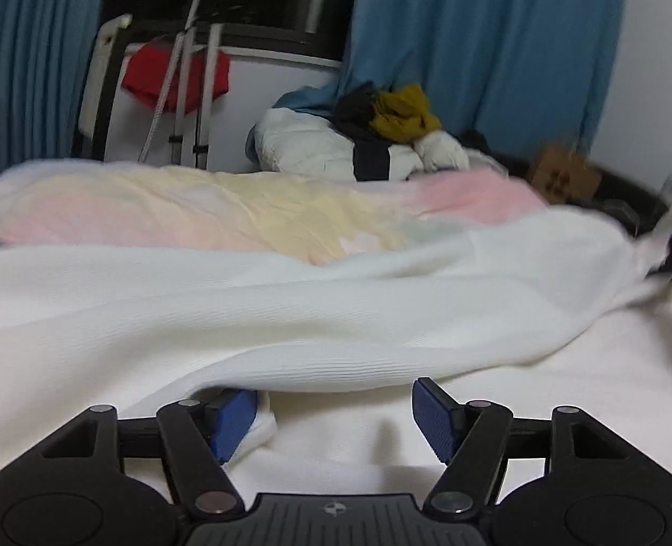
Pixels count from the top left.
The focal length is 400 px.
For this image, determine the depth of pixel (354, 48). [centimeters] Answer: 133.8 centimeters.
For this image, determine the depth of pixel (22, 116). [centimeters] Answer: 120.3 centimeters.
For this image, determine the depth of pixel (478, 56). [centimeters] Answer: 156.8 centimeters.
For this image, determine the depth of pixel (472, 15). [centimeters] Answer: 145.2 centimeters.
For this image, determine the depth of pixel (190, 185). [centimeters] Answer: 44.9 centimeters.
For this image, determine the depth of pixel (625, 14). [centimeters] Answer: 144.1 centimeters.
